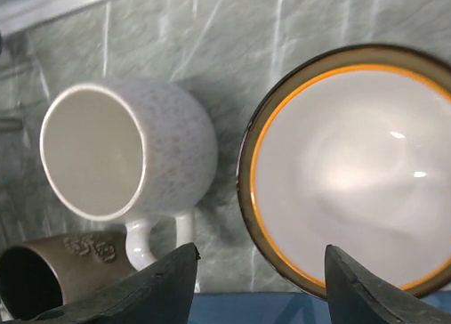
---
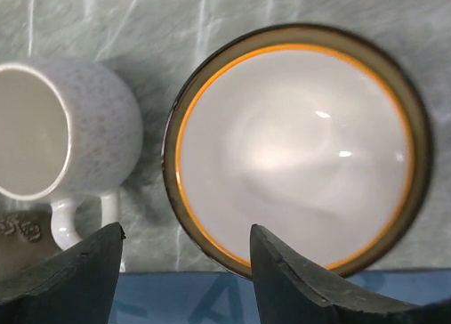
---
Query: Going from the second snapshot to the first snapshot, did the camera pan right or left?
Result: Left
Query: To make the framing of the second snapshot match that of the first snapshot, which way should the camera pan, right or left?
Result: Left
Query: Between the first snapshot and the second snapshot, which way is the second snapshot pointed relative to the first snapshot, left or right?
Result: Right
